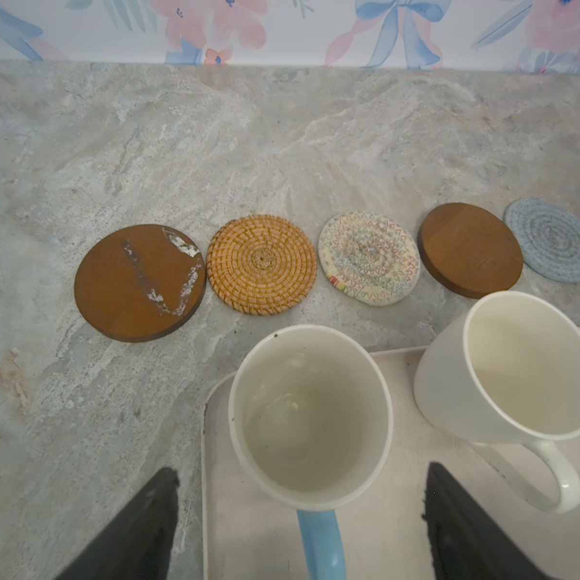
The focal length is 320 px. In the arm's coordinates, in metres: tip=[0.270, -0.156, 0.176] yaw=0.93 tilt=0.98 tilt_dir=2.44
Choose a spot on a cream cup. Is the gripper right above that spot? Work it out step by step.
Cream cup: pixel (513, 366)
Where the gripper would land: (280, 488)
Error right in the picture ≈ 0.168 m
Error up in the picture ≈ 0.071 m
Picture right, in the arm's axes = (cos(yaw), sin(yaw)) = (cos(0.93), sin(0.93)) = (0.598, 0.802)
Picture up, in the arm's axes = (-sin(yaw), cos(yaw)) = (-0.802, 0.598)
Move = error right × picture right + error up × picture up = 0.168 × (0.598, 0.802) + 0.071 × (-0.802, 0.598) = (0.044, 0.177) m
New position = tip + move = (0.270, -0.156) + (0.044, 0.177) = (0.314, 0.021) m
Distance to move = √(0.044² + 0.177²) = 0.182 m
Lined up (within 0.02 m)? 0.182 ≥ 0.02, so no
